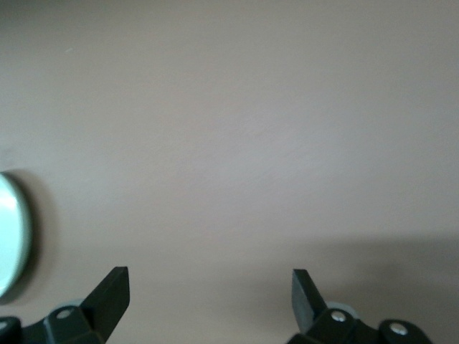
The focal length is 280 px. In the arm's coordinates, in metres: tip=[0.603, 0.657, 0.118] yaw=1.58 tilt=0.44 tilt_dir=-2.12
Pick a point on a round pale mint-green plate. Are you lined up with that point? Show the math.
Round pale mint-green plate: at (15, 215)
Going straight down, the gripper lands at: (264, 245)
Gap right in the picture ≈ -0.353 m
Gap up in the picture ≈ 0.028 m
Picture right, in the arm's axes = (cos(yaw), sin(yaw)) = (cos(1.58), sin(1.58)) = (-0.009, 1.000)
Picture up, in the arm's axes = (-sin(yaw), cos(yaw)) = (-1.000, -0.009)
Move = gap right × picture right + gap up × picture up = -0.353 × (-0.009, 1.000) + 0.028 × (-1.000, -0.009) = (-0.025, -0.353) m
New position = tip + move = (0.603, 0.657) + (-0.025, -0.353) = (0.578, 0.304) m
Distance to move = √((-0.025)² + (-0.353)²) = 0.354 m
Lined up (within 0.02 m)? 0.354 ≥ 0.02, so no
